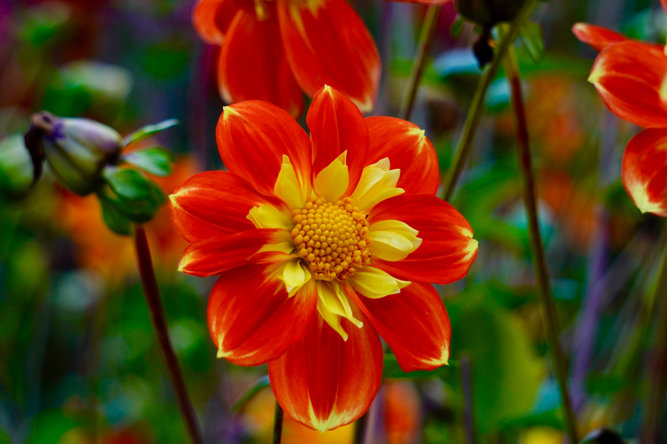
Of the red petal with yellow tip seen at <329, 374> and the thin stalk seen at <537, 246>, nearest the camera position is the red petal with yellow tip.
For the red petal with yellow tip seen at <329, 374>, the width is 0.036 m.
